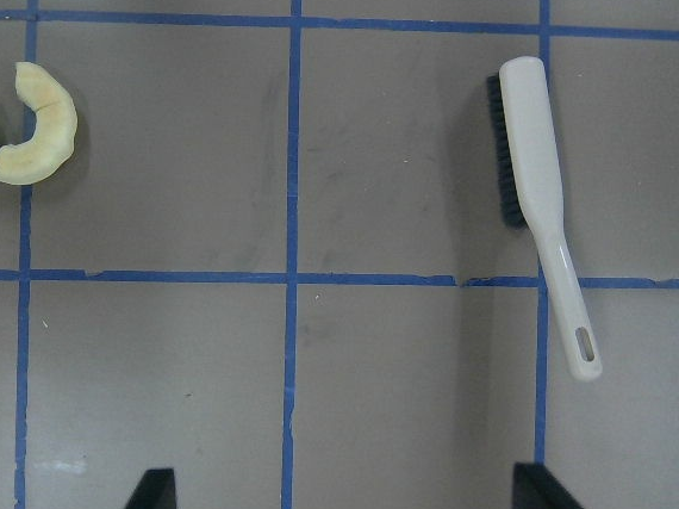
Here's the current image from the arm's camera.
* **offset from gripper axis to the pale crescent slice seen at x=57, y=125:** 226 mm left, 161 mm up.
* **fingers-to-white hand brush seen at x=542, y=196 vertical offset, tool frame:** 98 mm up.
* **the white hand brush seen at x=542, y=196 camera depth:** 463 mm.
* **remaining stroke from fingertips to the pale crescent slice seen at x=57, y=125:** 338 mm.
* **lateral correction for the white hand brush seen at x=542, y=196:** Right.
